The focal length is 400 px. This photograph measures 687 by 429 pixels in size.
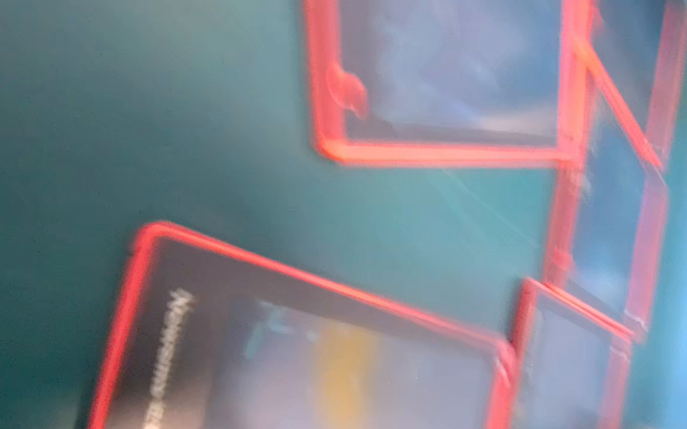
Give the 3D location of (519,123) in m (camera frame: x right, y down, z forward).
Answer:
(0.088, -0.042, 0.242)

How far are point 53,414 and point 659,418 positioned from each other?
0.69m

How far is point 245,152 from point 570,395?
12.61 inches

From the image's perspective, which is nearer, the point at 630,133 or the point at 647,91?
the point at 630,133

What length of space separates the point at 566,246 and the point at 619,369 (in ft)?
0.64

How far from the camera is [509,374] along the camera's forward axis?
249 millimetres

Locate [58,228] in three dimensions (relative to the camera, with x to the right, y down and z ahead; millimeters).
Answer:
(-62, 3, 77)

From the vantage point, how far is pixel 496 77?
221mm

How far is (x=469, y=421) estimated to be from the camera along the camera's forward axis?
0.704 ft

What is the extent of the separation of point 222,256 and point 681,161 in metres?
0.62

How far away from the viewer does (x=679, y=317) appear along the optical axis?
23.05 inches

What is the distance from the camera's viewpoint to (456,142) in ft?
0.64

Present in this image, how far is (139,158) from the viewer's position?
91mm

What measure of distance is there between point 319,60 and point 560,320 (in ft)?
0.84

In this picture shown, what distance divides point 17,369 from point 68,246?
26 mm

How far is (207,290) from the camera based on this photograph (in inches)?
4.05

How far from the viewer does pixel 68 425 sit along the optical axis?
0.08 m

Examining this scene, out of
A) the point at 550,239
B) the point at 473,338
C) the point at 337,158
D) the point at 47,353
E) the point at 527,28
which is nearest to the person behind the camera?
the point at 47,353

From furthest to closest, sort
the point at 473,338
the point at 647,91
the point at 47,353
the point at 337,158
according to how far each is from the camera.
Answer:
1. the point at 647,91
2. the point at 473,338
3. the point at 337,158
4. the point at 47,353

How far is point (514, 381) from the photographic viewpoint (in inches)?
10.01

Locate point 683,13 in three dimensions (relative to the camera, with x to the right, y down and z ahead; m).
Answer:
(0.326, -0.182, 0.507)

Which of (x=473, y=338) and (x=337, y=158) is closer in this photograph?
(x=337, y=158)

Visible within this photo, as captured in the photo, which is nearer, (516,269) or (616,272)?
(516,269)
